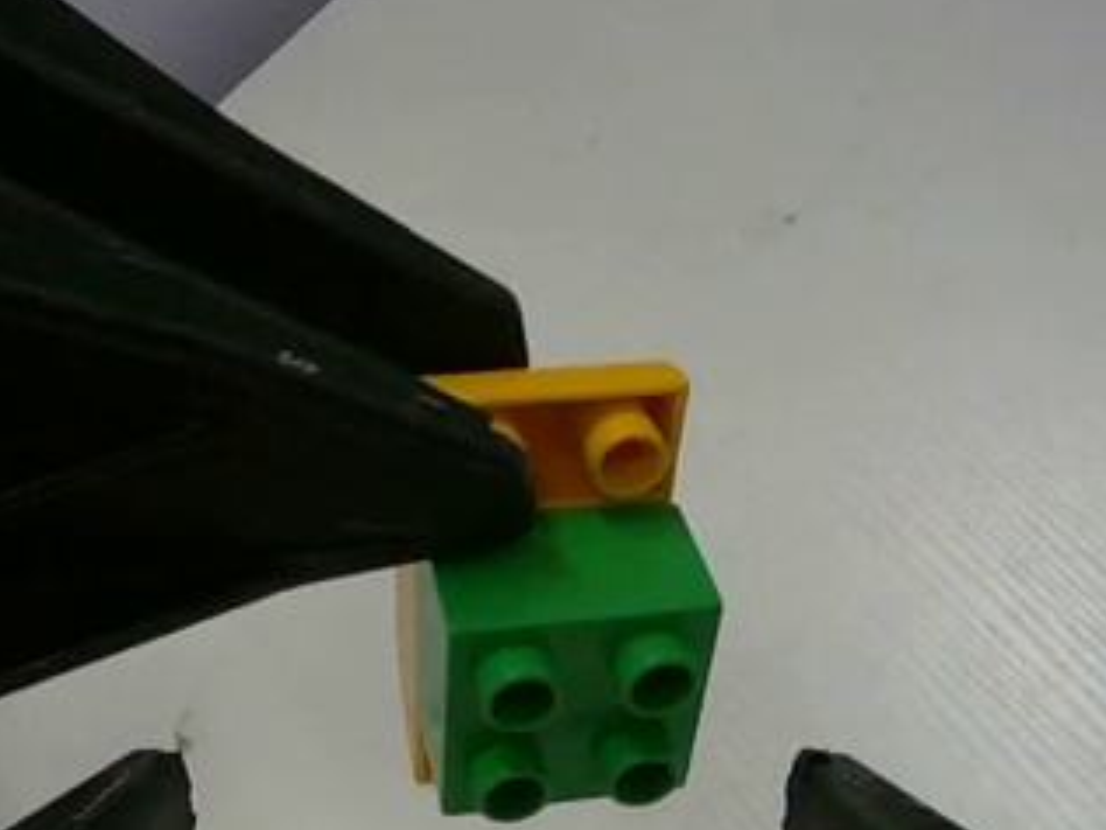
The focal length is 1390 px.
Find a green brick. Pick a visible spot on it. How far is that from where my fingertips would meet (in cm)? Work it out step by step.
Where the fingertips would meet: pixel (481, 780), depth ≈ 14.9 cm
Green brick: pixel (575, 663), depth ≈ 15.4 cm
Forward = object depth − fingertip depth = 15.4 − 14.9 = 0.5 cm
Right of the fingertips ≈ 1.0 cm
Down from the fingertips ≈ -1.2 cm
Straight-line distance = √(forward² + right² + down²) = √(0.5² + 1.0² + (-1.2)²) = 1.6 cm
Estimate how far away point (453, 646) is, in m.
0.149
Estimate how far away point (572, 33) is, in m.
0.554
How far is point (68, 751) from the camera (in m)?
0.507
